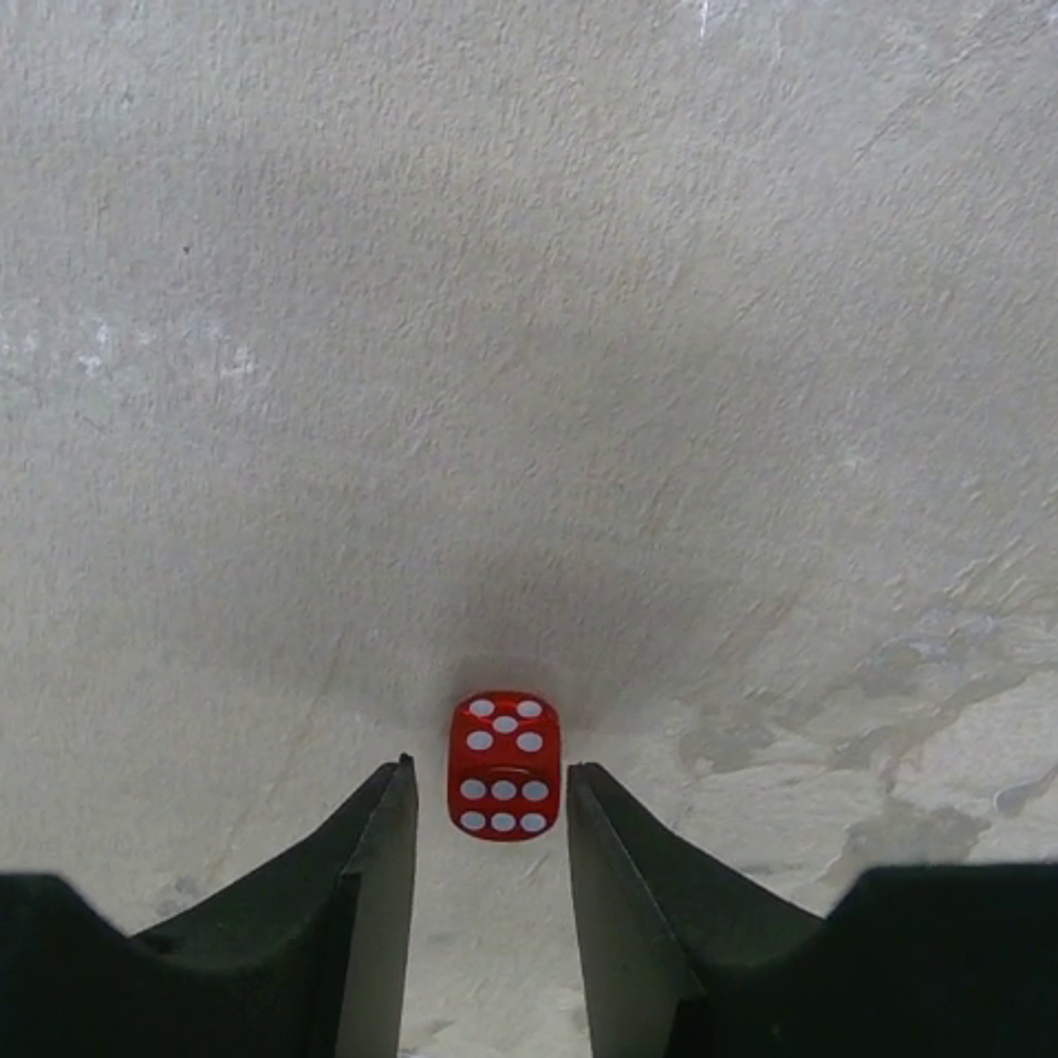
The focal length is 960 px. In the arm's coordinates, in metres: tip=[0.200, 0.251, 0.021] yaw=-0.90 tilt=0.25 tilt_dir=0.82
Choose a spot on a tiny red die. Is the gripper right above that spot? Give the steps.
Tiny red die: at (505, 726)
Spot straight below the gripper: (493, 739)
Offset right in the picture ~ 0.001 m
Offset up in the picture ~ 0.000 m
Picture right, in the arm's axes = (cos(yaw), sin(yaw)) = (cos(-0.90), sin(-0.90)) = (0.622, -0.783)
Picture up, in the arm's axes = (-sin(yaw), cos(yaw)) = (0.783, 0.622)
Move = offset right * picture right + offset up * picture up = 0.001 * (0.622, -0.783) + 0.000 * (0.783, 0.622) = (0.001, -0.001) m
Target = tip + move = (0.200, 0.251) + (0.001, -0.001) = (0.201, 0.250) m
Distance to move = sqrt(0.001**2 + (-0.001)**2) = 0.001 m
Lined up (within 0.02 m)? 0.001 < 0.02, so yes
